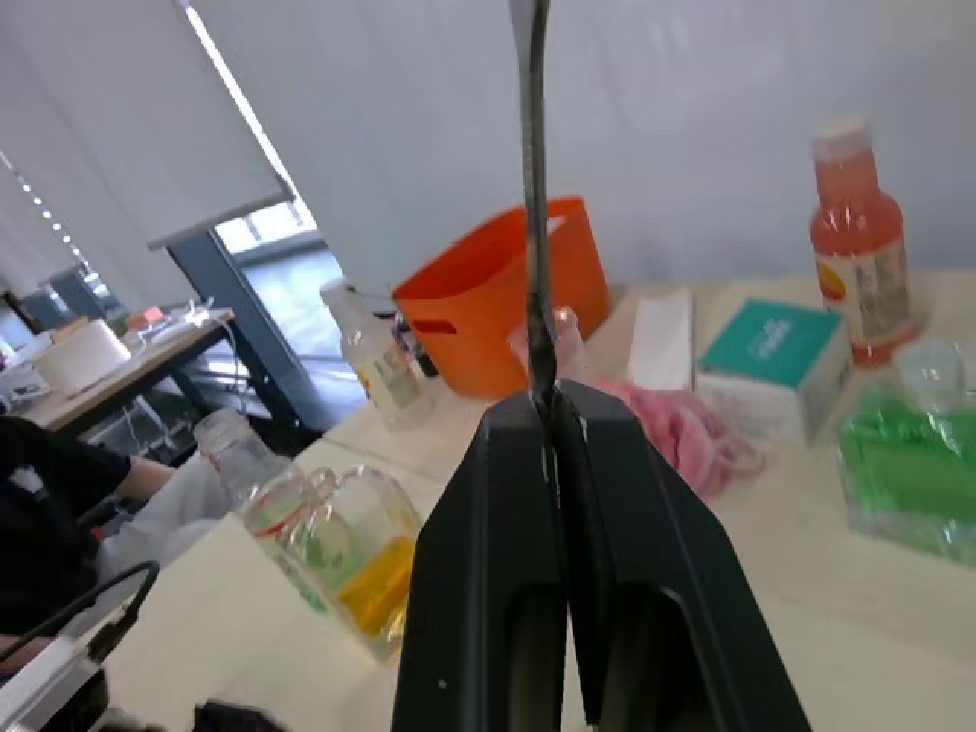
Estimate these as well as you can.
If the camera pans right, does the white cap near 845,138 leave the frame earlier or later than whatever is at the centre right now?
Later
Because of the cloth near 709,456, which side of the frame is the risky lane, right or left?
Right
